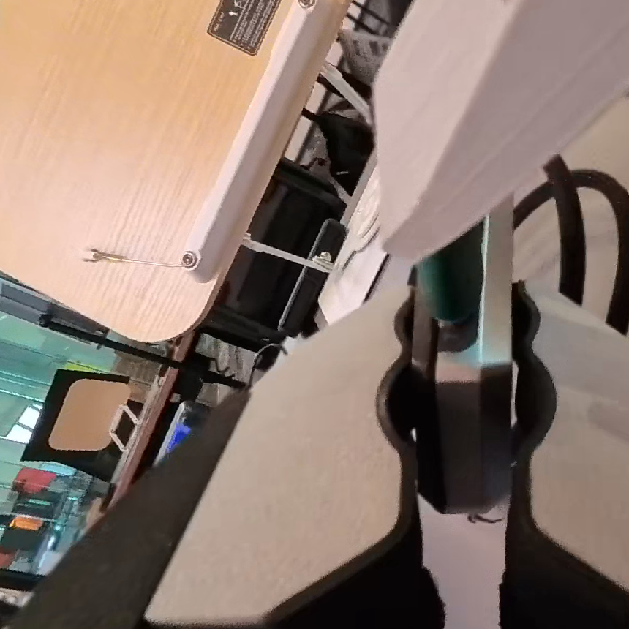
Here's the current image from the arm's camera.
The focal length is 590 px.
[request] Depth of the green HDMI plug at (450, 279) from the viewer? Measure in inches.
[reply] It's 3.6 in away.
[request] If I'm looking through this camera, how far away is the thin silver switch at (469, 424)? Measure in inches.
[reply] Roughly 3.8 in.
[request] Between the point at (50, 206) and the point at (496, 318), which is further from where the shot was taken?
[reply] The point at (50, 206), by depth.
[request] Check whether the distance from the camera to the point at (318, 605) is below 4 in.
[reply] Yes.
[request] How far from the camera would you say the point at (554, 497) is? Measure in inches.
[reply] About 2.7 in.
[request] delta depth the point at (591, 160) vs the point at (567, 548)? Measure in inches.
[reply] Just about 7.5 in.
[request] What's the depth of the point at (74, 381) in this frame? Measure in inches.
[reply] The point at (74, 381) sits about 108.7 in away.
